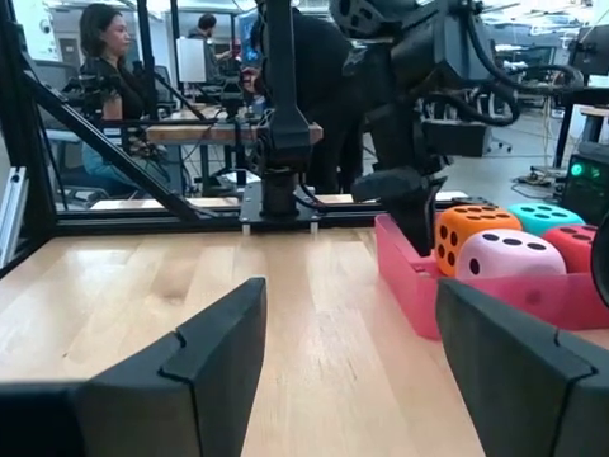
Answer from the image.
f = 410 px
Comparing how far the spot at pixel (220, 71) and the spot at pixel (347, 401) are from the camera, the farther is the spot at pixel (220, 71).
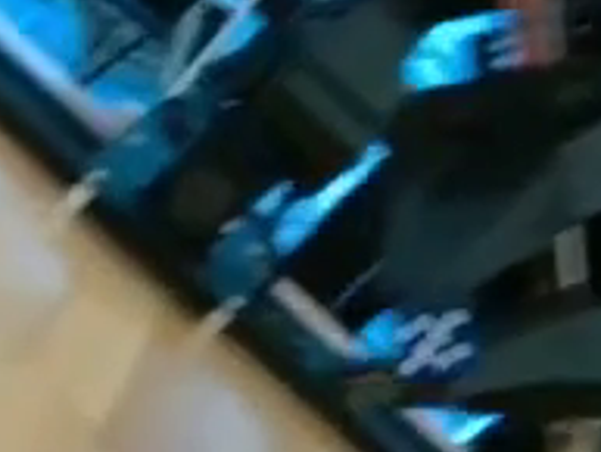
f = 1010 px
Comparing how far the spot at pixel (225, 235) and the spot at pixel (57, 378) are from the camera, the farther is the spot at pixel (225, 235).
